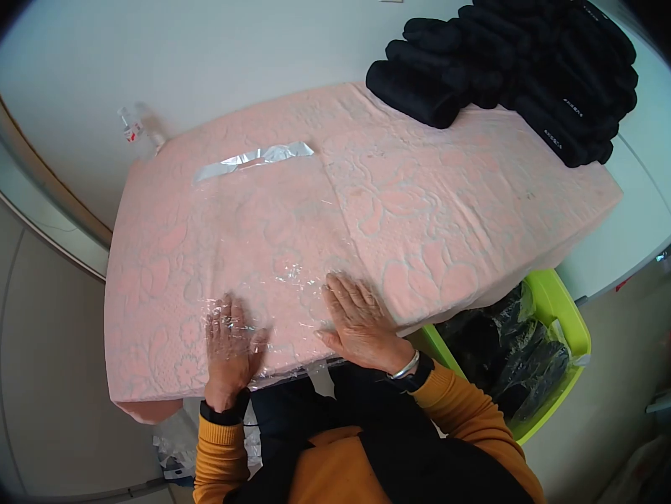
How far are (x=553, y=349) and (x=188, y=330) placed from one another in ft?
3.306

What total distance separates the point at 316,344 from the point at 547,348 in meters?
0.772

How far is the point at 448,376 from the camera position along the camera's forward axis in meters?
0.318

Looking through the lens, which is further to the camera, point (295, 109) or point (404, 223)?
point (295, 109)

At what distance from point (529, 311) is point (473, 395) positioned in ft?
1.976

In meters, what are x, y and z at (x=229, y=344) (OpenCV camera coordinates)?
(-0.160, 0.139, 0.349)

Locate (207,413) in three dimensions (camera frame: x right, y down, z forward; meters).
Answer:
(-0.186, 0.235, 0.287)

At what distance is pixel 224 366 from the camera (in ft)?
1.064

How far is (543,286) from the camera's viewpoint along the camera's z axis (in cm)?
75.5

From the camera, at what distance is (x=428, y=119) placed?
1.965 feet

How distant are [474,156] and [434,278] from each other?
0.372 m

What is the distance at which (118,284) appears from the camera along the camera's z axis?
43.7 centimetres

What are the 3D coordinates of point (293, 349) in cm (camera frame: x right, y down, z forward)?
(-6.5, 15.0, 37.4)

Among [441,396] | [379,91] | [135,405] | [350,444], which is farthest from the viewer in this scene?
[379,91]

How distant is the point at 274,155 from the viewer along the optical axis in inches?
21.51

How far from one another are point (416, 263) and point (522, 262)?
24.0 cm

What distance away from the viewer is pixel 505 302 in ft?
2.198

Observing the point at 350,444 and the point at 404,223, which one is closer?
the point at 350,444

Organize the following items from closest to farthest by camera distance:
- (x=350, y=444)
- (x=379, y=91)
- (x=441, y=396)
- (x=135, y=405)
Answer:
1. (x=350, y=444)
2. (x=441, y=396)
3. (x=135, y=405)
4. (x=379, y=91)

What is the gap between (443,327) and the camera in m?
0.660

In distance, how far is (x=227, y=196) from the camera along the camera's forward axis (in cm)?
50.2

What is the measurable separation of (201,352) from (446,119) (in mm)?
781

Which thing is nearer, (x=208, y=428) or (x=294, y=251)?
(x=208, y=428)
